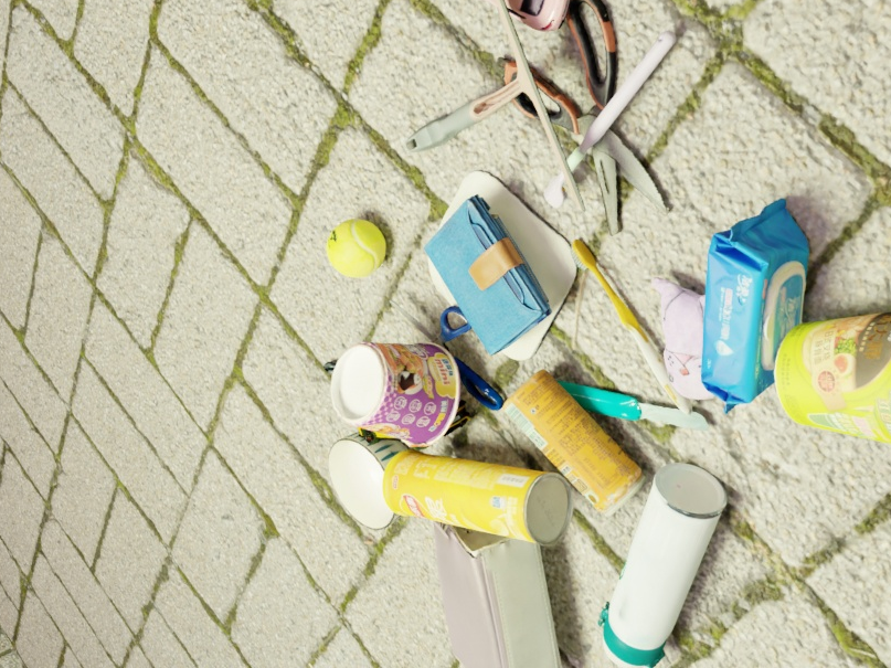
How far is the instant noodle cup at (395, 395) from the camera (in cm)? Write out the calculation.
Edges: (330, 395), (461, 395)
Real size across the line of sight ≈ 13.4 cm
Size in the image = 461 − 330 = 131 px
Focal length ≈ 1010 px
Depth = focal length × real size ÷ size in the image = 1010 × 13.4 ÷ 131 = 103.3 cm
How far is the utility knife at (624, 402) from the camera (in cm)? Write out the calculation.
Edges: (569, 394), (708, 425)
Real size across the line of sight ≈ 13.7 cm
Size in the image = √((708 − 569)² + (425 − 394)²) = 142 px
Depth = focal length × real size ÷ size in the image = 1010 × 13.7 ÷ 142 = 97.4 cm
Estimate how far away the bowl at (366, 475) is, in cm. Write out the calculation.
Edges: (368, 438), (368, 528)
Real size across the line of sight ≈ 10.8 cm
Size in the image = 528 − 438 = 90 px
Depth = focal length × real size ÷ size in the image = 1010 × 10.8 ÷ 90 = 121.2 cm
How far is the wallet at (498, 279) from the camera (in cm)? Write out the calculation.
Edges: (439, 228), (512, 344)
Real size across the line of sight ≈ 13.1 cm
Size in the image = √((512 − 439)² + (344 − 228)²) = 137 px
Depth = focal length × real size ÷ size in the image = 1010 × 13.1 ÷ 137 = 96.6 cm
